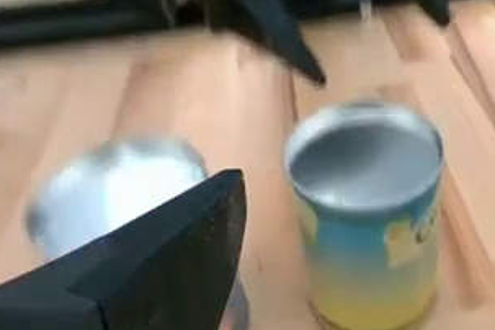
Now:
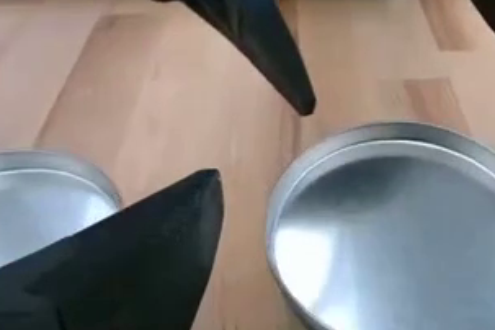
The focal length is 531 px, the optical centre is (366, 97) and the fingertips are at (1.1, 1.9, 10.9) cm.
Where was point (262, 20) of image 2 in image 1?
[287, 38]
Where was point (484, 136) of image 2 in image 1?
[439, 122]
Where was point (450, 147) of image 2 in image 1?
[393, 114]
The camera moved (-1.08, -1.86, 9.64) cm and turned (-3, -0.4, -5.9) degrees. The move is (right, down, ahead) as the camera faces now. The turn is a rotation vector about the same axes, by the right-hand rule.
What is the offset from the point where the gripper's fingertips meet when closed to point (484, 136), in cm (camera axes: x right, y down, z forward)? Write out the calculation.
Match in image 1: (439, 122)
Lens distortion: small
With the camera's turn undone = (439, 122) rotated by (3, 0.4, 5.9) degrees = (441, 102)
Shift in x = 441 - 484 = -43 px
Pixels from centre = 441 - 366 = 75 px
Depth = (focal length * move right - pixels from centre * move ahead) / shift = (531 * (-1.08) - 75 * 9.64) / (-43) = (-573.48 - 723) / (-43) = -1296.48 / (-43) = 30.2 cm
Right of the camera = (x - centre x) * depth / focal length = (484 - 366) * 30.2 / 531 = 6.7 cm
Down from the camera = (y - centre y) * depth / focal length = (136 - 97) * 30.2 / 531 = 2.2 cm
From the fingertips = (right, down, depth) - fingertips = (6.7, 2.2, 30.2) - (1.1, 1.9, 10.9) = (5.6, 0.3, 19.3) cm
Would the fingertips close on that exact spot? no
